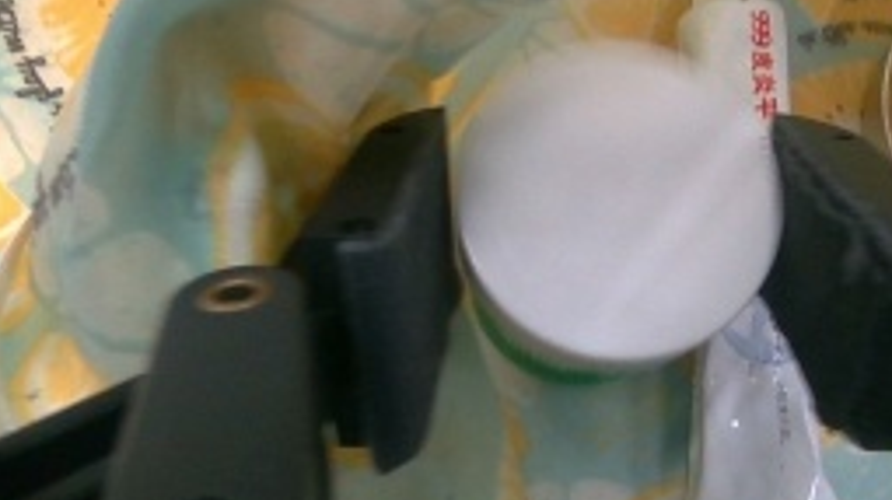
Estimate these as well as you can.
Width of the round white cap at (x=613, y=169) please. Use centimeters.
3.5cm
